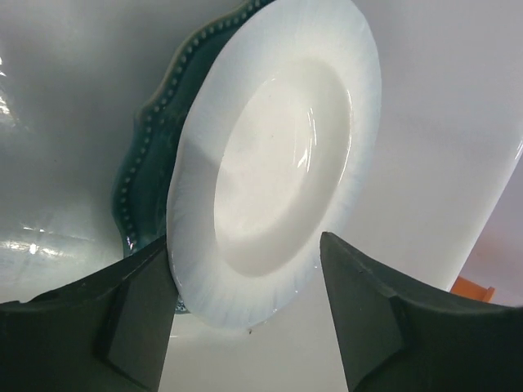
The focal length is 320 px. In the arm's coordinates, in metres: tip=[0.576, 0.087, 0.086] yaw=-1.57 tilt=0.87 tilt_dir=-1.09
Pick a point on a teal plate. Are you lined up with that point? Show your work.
Teal plate: at (142, 181)
Where the gripper would land if lowered straight down: (179, 195)
Offset right in the picture ≈ -0.031 m
Offset up in the picture ≈ 0.027 m
Picture right, in the arm's axes = (cos(yaw), sin(yaw)) = (cos(-1.57), sin(-1.57)) = (0.001, -1.000)
Picture up, in the arm's axes = (-sin(yaw), cos(yaw)) = (1.000, 0.001)
Move = offset right × picture right + offset up × picture up = -0.031 × (0.001, -1.000) + 0.027 × (1.000, 0.001) = (0.027, 0.031) m
New position = tip + move = (0.576, 0.087) + (0.027, 0.031) = (0.603, 0.118) m
Distance to move = √(0.027² + 0.031²) = 0.041 m
Lined up (within 0.02 m)? 0.041 ≥ 0.02, so no
